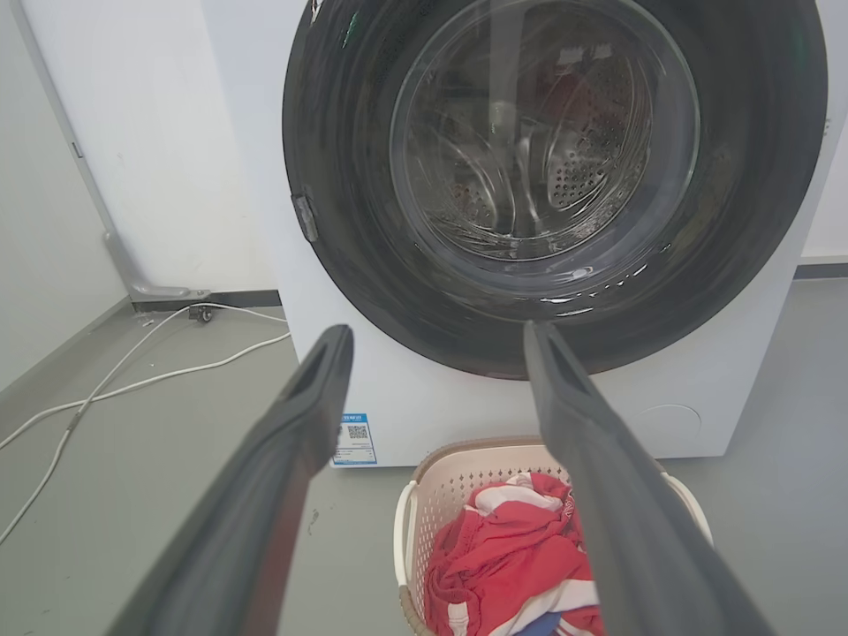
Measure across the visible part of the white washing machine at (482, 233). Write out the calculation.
Real span ≈ 59.0 cm
Opposite edges: (268, 233), (806, 233)
Span in the image = 806 - 268 = 538 px
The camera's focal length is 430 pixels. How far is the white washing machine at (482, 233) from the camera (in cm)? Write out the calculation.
Distance = focal length * real span / span in the image = 430 * 59.0 / 538 = 47.2 cm
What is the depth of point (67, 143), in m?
0.969
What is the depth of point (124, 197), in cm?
105.4
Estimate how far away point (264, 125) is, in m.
0.414
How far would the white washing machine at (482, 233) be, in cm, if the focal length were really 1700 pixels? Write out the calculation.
Distance = focal length * real span / span in the image = 1700 * 59.0 / 538 = 186.4 cm
